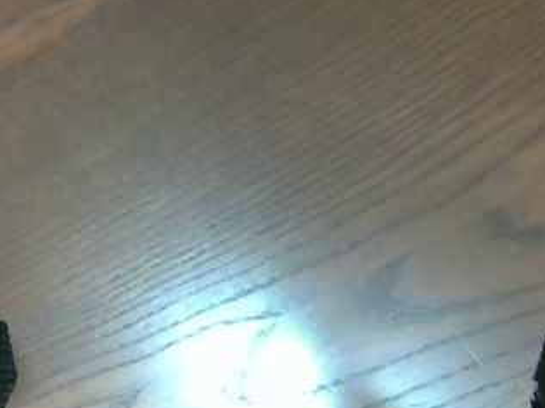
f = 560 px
what's the real distance pixel x=241, y=403 to pixel x=455, y=163
(Unit: cm) Leave out the unit.
17.5
How far away does pixel x=298, y=313 sit from the point where this was shot? (Unit: cm) Leave out the unit.
30.8
What's nearer the camera in this picture, pixel x=241, y=403 or pixel x=191, y=59?
pixel x=191, y=59
